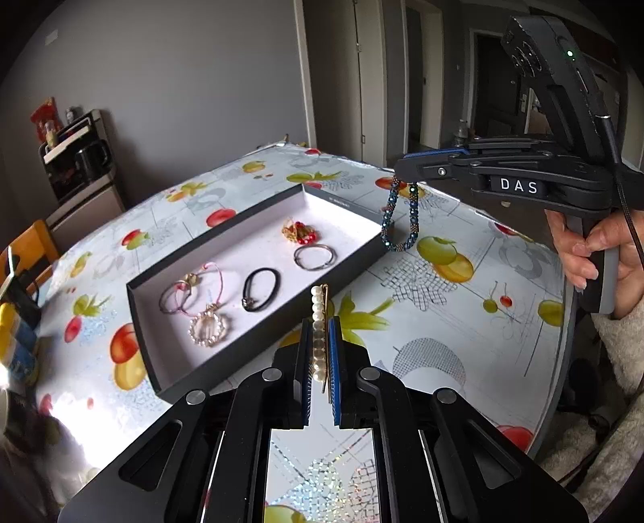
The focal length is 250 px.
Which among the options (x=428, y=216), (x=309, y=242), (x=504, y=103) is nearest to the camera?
(x=309, y=242)

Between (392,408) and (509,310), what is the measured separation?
24.2cm

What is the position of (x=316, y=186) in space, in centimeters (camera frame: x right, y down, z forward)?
(-1.2, -14.9, 44.6)

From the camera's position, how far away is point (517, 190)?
0.087 metres

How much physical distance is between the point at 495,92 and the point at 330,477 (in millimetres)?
4297

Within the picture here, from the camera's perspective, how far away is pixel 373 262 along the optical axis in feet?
0.937

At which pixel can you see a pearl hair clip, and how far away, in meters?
[319, 318], 0.132 meters

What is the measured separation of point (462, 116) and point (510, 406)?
4.164 meters

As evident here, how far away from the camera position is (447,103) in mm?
2481

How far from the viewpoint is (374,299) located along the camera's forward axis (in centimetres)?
24.9

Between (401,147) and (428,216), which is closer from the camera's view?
(428,216)

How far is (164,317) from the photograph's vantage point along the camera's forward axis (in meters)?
0.245

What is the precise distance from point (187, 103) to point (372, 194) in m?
1.279

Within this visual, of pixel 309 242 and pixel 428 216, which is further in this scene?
pixel 428 216

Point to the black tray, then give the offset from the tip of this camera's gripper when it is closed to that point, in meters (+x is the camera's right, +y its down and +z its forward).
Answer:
[226, 362], offset (-0.079, 0.044, 0.052)

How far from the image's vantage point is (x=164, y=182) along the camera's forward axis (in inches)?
45.49

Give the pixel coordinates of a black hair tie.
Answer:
(262, 289)

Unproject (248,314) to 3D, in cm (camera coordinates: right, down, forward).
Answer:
(-7.6, 4.9, 24.4)

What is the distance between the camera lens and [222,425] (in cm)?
6.1

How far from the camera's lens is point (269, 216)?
35.3cm
